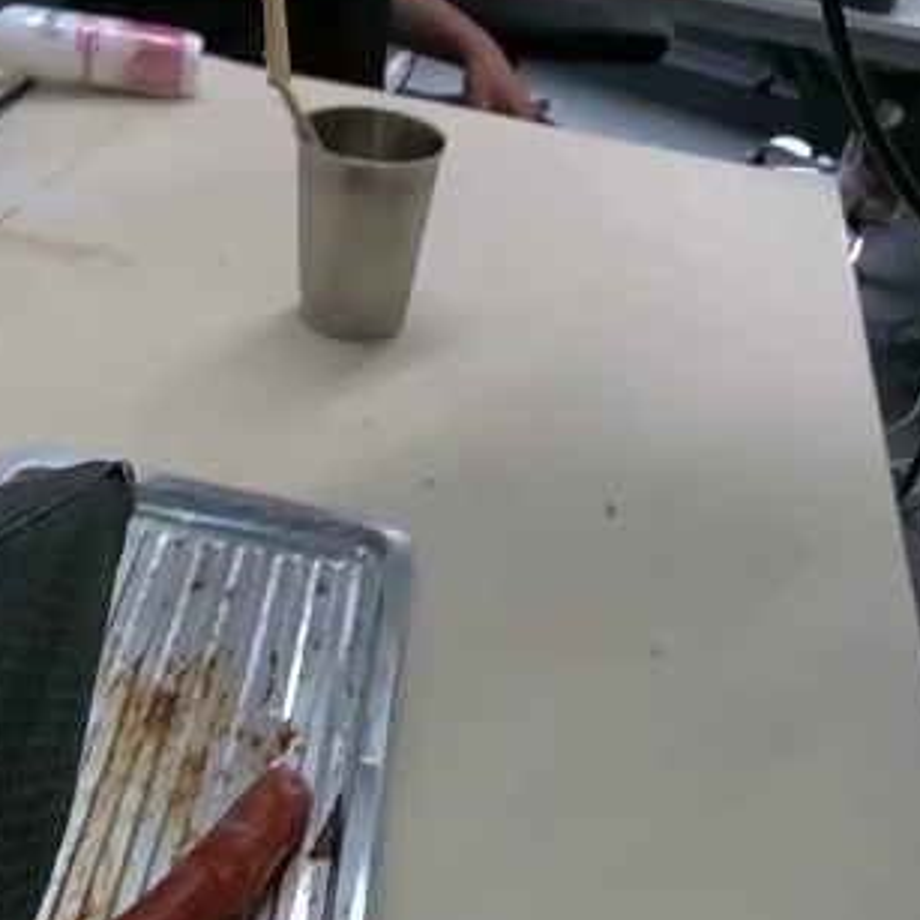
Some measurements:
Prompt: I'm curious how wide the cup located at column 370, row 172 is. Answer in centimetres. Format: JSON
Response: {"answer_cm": 4.9}

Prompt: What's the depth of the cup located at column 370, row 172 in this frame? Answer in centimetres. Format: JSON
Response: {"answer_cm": 45.6}

